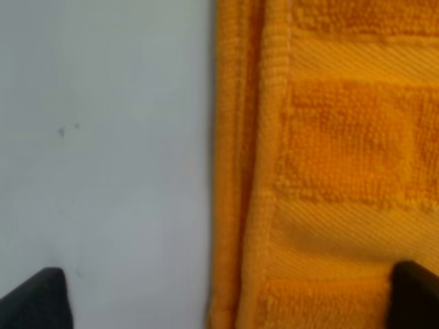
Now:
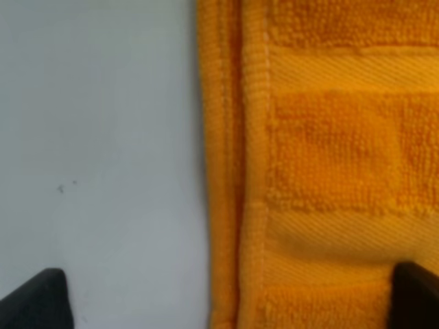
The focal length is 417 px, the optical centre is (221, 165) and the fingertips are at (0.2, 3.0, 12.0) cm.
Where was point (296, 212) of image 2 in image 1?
[304, 202]
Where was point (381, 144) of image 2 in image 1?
[395, 138]
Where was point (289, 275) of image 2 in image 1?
[293, 269]
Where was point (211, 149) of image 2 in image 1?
[221, 130]
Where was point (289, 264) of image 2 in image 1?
[293, 258]
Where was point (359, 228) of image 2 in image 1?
[366, 221]
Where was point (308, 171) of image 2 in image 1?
[319, 160]
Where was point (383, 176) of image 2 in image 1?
[395, 170]
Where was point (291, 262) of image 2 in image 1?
[295, 255]
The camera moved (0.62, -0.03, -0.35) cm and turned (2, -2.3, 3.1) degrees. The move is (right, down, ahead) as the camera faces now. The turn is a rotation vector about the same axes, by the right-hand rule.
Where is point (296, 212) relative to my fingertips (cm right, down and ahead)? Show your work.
In image 1: (304, 202)
Lens distortion: small
Corrected for the turn = (304, 202) rotated by (-2, 2.3, -3.1) degrees = (324, 212)
Shift in x = 324 - 296 = 28 px
Pixels from centre = 324 - 221 = 103 px
Depth = (focal length · move right - pixels from centre · move ahead) / shift = (417 · 0.62 - 103 · (-0.35)) / 28 = (258.54 - (-36.05)) / 28 = 294.59 / 28 = 10.5 cm
Right of the camera = (x - centre x) · depth / focal length = (296 - 221) · 10.5 / 417 = 1.9 cm
Down from the camera = (y - centre y) · depth / focal length = (212 - 165) · 10.5 / 417 = 1.2 cm
Offset = (right, down, depth) - fingertips = (1.9, 1.2, 10.5) - (0.2, 3.0, 12.0) = (1.7, -1.8, -1.5) cm
Between the fingers? no
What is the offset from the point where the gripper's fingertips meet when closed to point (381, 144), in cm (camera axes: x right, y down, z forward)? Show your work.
In image 1: (395, 138)
Lens distortion: small
Corrected for the turn = (395, 138) rotated by (-2, 2.3, -3.1) degrees = (413, 142)
Shift in x = 413 - 381 = 32 px
Pixels from centre = 413 - 221 = 192 px
Depth = (focal length · move right - pixels from centre · move ahead) / shift = (417 · 0.62 - 192 · (-0.35)) / 32 = (258.54 - (-67.2)) / 32 = 325.74 / 32 = 10.2 cm
Right of the camera = (x - centre x) · depth / focal length = (381 - 221) · 10.2 / 417 = 3.9 cm
Down from the camera = (y - centre y) · depth / focal length = (144 - 165) · 10.2 / 417 = -0.5 cm
Offset = (right, down, depth) - fingertips = (3.9, -0.5, 10.2) - (0.2, 3.0, 12.0) = (3.7, -3.5, -1.8) cm
Between the fingers? no
